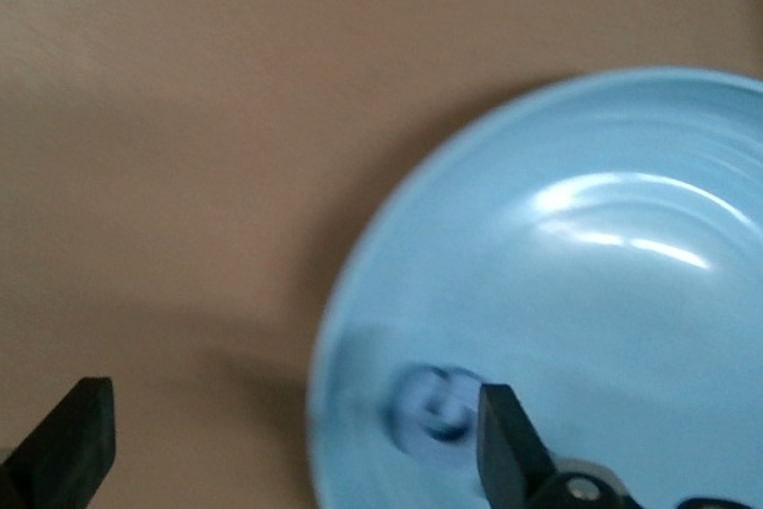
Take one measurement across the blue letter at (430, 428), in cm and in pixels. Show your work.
Actual size ≈ 3.2 cm
Opposite edges: (427, 462), (437, 366)
Size in the image = √((437 − 427)² + (462 − 366)²) = 97 px
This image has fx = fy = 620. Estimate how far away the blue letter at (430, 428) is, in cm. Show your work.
Distance = focal length × actual size / size in the image = 620 × 3.2 / 97 = 20.5 cm
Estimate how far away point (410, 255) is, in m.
0.195
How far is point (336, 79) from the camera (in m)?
0.197
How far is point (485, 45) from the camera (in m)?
0.199
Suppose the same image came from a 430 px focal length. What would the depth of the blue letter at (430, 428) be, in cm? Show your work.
Distance = focal length × actual size / size in the image = 430 × 3.2 / 97 = 14.2 cm
